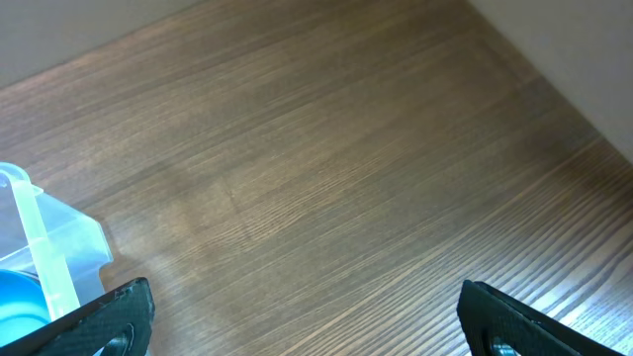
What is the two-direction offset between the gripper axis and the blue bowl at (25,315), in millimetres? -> 291 mm left, 189 mm down
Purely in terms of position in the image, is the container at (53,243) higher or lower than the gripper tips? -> Higher
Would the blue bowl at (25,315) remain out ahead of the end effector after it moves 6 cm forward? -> Yes
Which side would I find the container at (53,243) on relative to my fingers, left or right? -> Left
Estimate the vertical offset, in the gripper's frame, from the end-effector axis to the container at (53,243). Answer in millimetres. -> 94 mm down
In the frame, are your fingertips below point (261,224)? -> Yes
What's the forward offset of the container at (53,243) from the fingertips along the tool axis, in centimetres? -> 15.0 cm
